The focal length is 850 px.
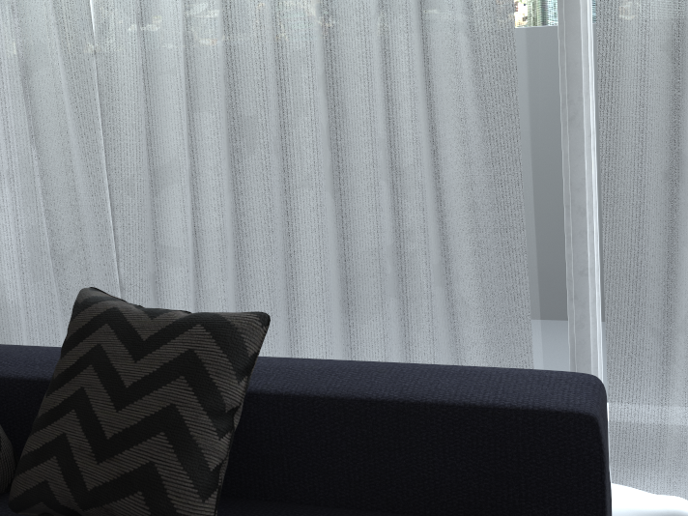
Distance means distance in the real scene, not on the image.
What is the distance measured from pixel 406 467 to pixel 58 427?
0.60 meters

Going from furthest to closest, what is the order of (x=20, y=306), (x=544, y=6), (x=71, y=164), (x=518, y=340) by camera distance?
1. (x=20, y=306)
2. (x=71, y=164)
3. (x=518, y=340)
4. (x=544, y=6)

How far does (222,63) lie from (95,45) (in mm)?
375

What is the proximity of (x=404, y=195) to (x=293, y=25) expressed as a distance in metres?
0.50

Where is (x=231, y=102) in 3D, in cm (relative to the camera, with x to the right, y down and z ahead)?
(-28, -39, 212)

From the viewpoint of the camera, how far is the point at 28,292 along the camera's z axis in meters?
2.49

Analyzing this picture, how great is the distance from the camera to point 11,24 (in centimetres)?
233

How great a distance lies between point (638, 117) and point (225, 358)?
3.40ft

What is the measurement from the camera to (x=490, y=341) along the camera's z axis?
2130 mm

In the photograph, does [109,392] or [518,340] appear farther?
[518,340]

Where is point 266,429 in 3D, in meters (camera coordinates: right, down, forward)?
(-0.14, 0.31, 1.60)

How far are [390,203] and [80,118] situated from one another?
886mm

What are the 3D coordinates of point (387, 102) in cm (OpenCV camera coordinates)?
(10, -37, 202)

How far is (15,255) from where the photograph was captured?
8.16 feet

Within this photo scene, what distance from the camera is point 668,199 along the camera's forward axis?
71.2 inches

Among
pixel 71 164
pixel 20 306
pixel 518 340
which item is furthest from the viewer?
pixel 20 306

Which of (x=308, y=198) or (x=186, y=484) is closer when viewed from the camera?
(x=186, y=484)

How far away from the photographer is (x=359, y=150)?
2.10m

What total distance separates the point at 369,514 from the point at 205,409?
0.34 meters

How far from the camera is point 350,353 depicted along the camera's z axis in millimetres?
2206

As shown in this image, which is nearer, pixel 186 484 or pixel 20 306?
pixel 186 484

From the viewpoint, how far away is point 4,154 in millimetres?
2401

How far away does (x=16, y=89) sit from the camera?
237 centimetres
